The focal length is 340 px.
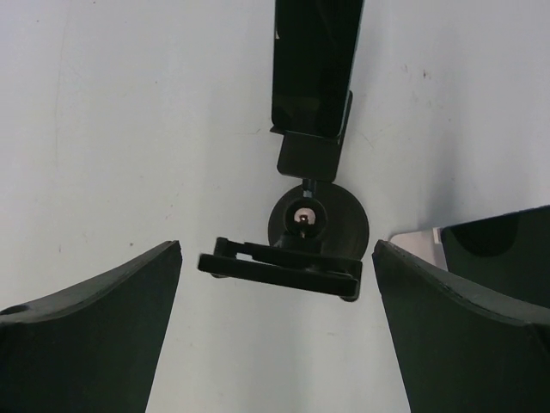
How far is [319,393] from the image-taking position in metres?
0.36

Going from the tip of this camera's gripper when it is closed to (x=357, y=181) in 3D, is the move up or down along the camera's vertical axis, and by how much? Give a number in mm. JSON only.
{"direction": "up", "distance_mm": 48}

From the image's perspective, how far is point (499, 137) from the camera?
368 mm

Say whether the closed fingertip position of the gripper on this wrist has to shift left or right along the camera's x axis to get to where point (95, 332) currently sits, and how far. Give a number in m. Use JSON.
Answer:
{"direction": "left", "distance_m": 0.044}

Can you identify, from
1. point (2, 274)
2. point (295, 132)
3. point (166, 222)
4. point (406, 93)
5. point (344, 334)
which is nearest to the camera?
point (295, 132)

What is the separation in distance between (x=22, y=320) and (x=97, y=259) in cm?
41.9

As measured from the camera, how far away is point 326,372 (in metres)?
0.36

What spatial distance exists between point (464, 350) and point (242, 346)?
0.34 meters

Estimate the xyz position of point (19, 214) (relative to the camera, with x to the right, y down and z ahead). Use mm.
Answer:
(-364, 8, 466)

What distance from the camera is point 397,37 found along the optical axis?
0.41m

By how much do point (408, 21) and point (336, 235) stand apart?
10.92 inches

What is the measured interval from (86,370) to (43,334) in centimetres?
2.0

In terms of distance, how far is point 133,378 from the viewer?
102mm

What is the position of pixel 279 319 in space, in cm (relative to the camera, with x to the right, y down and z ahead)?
(0.1, 12.6, 38.2)

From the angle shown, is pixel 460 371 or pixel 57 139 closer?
pixel 460 371

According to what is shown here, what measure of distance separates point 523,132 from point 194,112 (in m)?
0.39

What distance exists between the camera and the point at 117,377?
0.302 feet

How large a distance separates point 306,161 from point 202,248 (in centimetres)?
16.4

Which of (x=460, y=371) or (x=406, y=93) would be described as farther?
(x=406, y=93)

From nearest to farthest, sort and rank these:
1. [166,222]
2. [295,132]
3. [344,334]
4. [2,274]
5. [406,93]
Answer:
1. [295,132]
2. [344,334]
3. [406,93]
4. [166,222]
5. [2,274]

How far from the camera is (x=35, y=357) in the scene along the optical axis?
2.43 inches

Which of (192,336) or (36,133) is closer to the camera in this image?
(192,336)

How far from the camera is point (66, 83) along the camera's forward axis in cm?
48.4

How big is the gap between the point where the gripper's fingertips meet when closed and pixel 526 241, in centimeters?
18.6

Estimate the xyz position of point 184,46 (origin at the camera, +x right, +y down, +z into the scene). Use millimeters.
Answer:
(-130, -223, 458)

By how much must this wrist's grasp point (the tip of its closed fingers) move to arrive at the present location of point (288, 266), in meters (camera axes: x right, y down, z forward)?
(0.006, 0.011, 0.012)

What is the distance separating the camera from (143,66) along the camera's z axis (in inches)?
18.32
